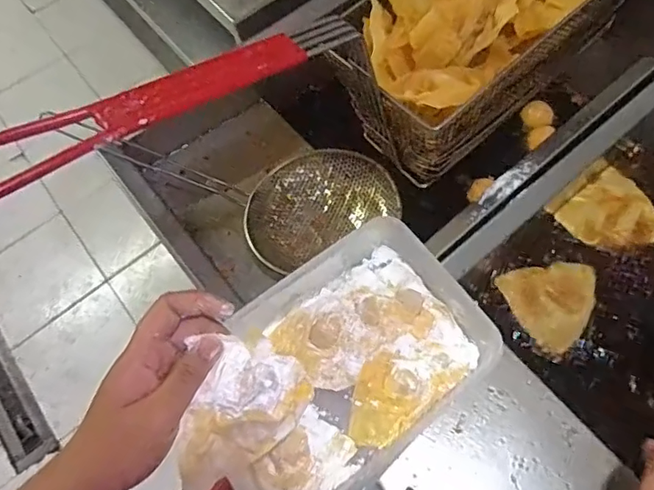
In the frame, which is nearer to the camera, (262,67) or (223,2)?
(262,67)

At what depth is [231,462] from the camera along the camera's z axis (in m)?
0.36

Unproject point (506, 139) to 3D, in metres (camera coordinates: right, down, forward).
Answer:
(0.265, -0.155, 0.728)

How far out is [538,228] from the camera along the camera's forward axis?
673 millimetres

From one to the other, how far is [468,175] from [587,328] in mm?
264

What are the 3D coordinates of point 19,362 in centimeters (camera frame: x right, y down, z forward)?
(-81.3, 30.7, 147.9)

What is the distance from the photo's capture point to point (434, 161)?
0.51 metres

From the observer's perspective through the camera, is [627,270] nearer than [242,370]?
No

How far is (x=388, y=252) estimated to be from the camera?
1.734 ft

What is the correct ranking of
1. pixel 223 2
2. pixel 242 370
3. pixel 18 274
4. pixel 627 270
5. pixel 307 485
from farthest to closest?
pixel 18 274, pixel 223 2, pixel 627 270, pixel 307 485, pixel 242 370

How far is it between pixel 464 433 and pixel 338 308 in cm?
19.5

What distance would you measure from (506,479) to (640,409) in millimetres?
186

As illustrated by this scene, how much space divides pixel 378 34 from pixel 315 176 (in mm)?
232

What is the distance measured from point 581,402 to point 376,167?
0.37m

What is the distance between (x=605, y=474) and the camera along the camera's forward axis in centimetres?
51.4

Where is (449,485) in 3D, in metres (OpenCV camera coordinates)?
(0.125, 0.240, 0.530)

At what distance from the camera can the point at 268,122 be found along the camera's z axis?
732mm

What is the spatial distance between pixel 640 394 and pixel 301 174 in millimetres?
482

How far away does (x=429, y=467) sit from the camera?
21.13 inches

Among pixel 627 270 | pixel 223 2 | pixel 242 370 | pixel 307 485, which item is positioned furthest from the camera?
pixel 223 2

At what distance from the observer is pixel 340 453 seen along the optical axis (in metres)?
0.46

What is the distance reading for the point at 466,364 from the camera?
0.47 m
